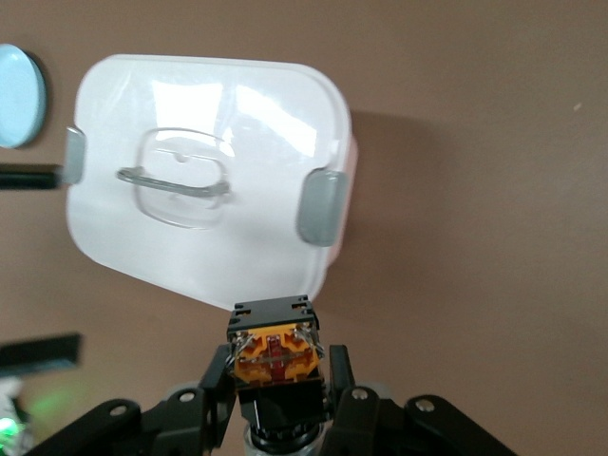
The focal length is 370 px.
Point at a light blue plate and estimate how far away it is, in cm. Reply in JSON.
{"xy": [22, 83], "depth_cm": 67.0}
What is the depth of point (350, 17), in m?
0.448
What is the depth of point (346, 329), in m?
0.476
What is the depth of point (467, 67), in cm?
40.4
